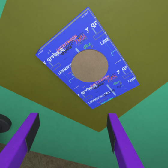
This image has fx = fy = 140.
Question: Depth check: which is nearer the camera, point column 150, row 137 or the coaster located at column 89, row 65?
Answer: The coaster located at column 89, row 65.

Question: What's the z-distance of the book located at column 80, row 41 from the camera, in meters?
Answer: 0.306 m.

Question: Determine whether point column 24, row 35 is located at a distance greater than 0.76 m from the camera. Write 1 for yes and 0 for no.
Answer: 0

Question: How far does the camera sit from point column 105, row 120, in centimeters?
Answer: 51.8 cm.

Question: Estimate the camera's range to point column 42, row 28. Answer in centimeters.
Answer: 32.6 cm.

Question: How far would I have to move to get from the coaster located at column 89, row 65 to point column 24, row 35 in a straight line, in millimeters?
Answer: 168 mm.

